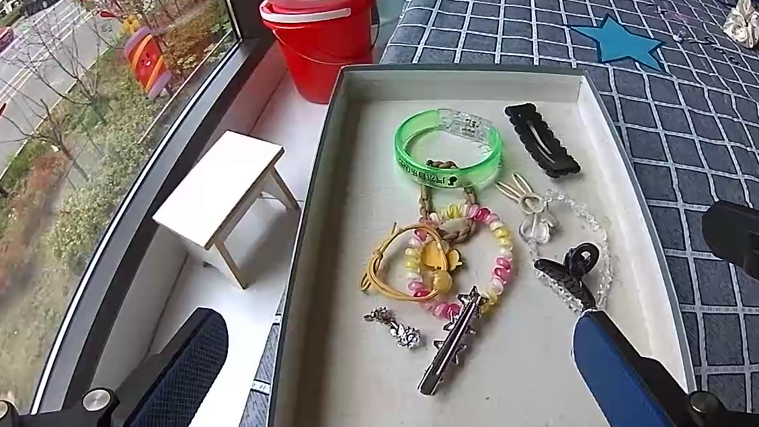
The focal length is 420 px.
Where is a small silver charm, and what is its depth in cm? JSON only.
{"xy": [411, 338], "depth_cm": 21.4}
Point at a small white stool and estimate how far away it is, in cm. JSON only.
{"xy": [201, 210], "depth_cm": 77.2}
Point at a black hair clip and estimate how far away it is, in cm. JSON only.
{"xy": [548, 153], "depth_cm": 29.0}
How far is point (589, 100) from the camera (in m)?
0.308
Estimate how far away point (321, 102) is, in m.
1.258
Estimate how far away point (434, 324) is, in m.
0.221
